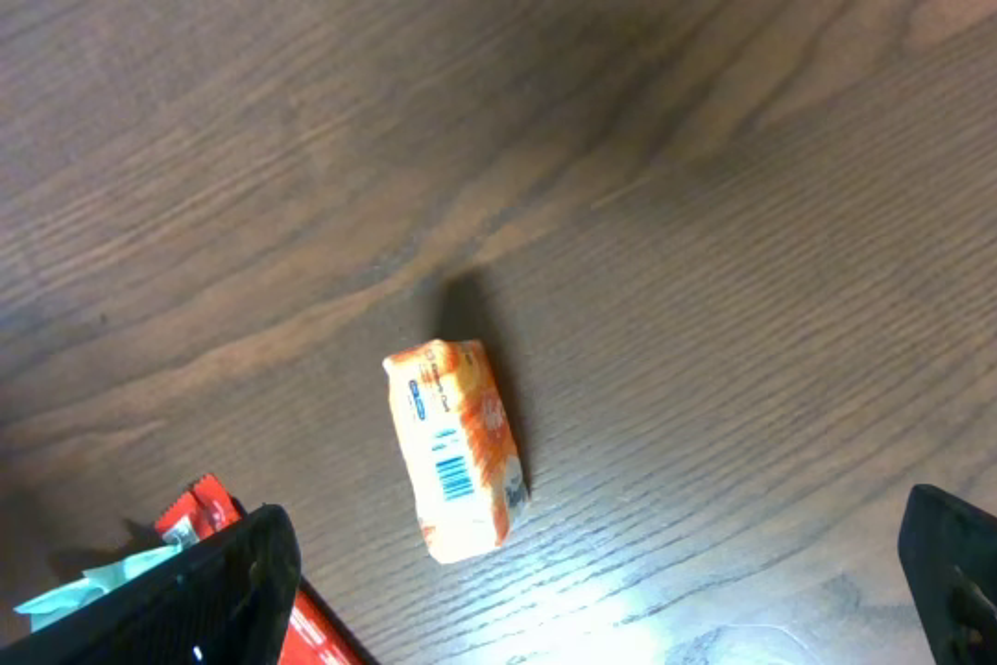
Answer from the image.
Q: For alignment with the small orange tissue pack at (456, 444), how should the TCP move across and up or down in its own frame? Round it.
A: 0.04 metres to the left; 0.05 metres down
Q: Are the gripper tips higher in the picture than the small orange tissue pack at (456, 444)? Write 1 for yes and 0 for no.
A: 0
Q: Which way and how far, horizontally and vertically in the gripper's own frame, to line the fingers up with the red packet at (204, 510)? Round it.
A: 0.17 metres to the left; 0.11 metres down
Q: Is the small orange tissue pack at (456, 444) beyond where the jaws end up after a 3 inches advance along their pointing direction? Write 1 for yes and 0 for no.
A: 1
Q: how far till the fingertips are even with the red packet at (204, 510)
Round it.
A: 0.14 metres
